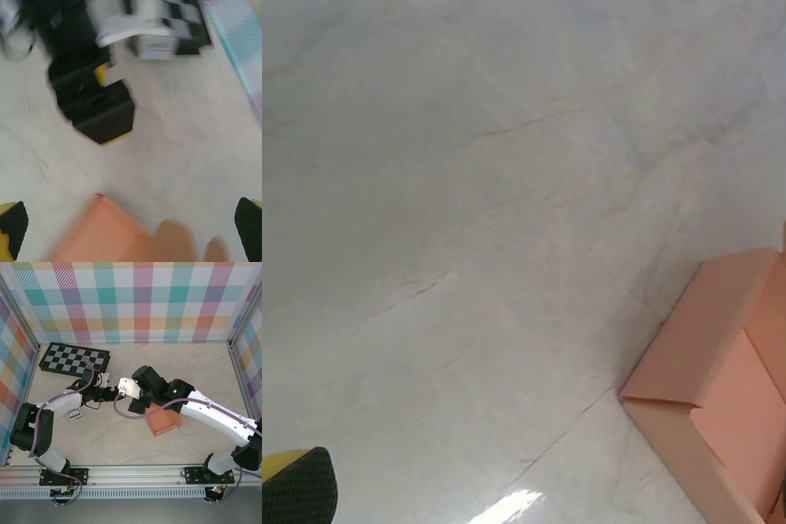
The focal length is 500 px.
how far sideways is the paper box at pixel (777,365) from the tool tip 13.5cm right.
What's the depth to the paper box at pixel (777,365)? 30.0cm.
